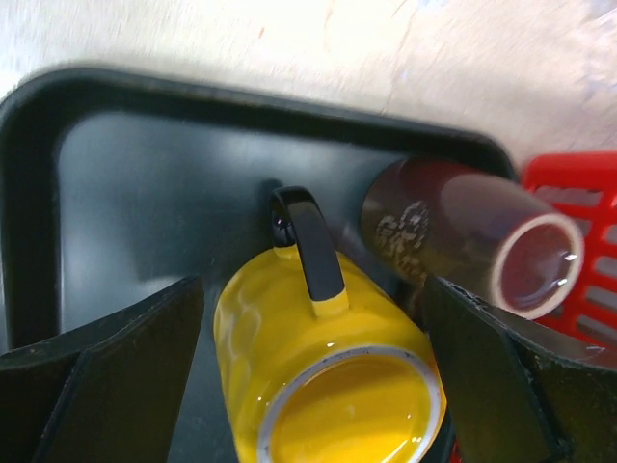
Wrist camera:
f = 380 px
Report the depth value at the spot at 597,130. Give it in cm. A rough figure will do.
About 24 cm
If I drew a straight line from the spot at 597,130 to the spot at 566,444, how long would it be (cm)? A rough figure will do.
About 25 cm
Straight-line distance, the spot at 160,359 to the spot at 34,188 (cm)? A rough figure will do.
About 10 cm
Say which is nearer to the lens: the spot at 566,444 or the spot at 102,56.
The spot at 566,444
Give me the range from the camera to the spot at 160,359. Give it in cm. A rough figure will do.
About 11 cm
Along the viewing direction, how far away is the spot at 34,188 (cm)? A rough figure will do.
About 15 cm
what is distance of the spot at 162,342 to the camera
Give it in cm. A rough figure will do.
About 11 cm
